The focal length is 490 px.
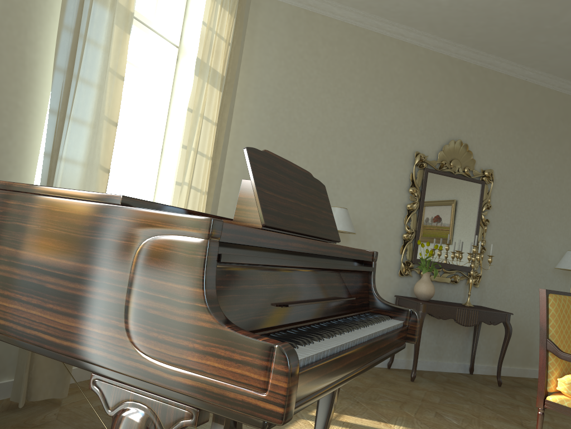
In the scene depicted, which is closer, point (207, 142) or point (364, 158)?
point (207, 142)

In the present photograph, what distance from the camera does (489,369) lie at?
18.6ft

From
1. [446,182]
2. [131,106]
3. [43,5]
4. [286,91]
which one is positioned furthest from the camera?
[446,182]

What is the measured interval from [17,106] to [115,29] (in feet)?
2.56

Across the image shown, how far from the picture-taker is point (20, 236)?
140 cm

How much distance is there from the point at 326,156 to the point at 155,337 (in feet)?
13.3

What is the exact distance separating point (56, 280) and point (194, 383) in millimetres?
507

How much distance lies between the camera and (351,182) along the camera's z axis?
5.14 metres

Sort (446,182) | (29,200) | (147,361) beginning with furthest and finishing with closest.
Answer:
(446,182)
(29,200)
(147,361)

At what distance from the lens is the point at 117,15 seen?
3100 mm

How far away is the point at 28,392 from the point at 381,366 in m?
3.49

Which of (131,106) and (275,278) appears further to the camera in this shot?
(131,106)

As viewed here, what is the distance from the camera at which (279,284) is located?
1521 millimetres

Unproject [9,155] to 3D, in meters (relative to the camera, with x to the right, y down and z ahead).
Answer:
(-1.54, -0.33, 2.75)

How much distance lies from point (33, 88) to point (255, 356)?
2480 millimetres

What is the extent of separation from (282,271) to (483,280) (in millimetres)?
4763

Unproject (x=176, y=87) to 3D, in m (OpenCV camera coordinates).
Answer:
(-0.96, -1.11, 4.34)

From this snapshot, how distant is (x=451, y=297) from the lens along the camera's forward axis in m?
5.54

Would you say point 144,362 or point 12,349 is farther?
point 12,349

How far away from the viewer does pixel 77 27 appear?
2.80 meters

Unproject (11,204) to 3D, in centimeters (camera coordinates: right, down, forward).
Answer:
(-80, -3, 144)

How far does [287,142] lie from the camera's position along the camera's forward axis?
193 inches

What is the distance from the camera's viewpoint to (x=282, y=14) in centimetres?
490
